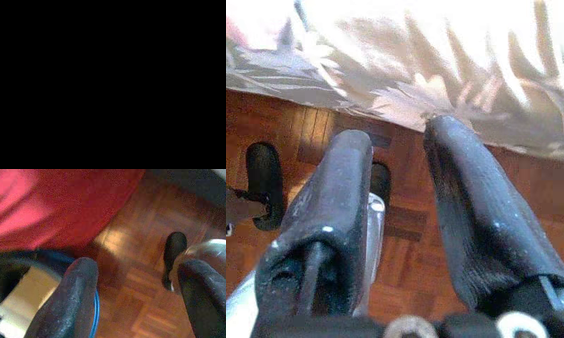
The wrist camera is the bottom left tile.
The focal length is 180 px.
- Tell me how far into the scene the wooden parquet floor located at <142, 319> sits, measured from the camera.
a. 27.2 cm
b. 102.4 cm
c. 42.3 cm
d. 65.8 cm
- d. 65.8 cm
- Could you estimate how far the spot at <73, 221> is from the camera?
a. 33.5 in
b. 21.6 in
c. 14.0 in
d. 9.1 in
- c. 14.0 in
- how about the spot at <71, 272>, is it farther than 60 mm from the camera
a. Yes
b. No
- a. Yes
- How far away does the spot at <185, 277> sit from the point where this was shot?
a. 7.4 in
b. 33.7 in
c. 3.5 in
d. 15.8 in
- c. 3.5 in
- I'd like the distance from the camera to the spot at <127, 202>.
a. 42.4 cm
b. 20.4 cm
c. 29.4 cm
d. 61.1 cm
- d. 61.1 cm
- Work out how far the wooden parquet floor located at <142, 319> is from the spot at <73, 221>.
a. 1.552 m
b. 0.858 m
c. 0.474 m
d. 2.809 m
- c. 0.474 m
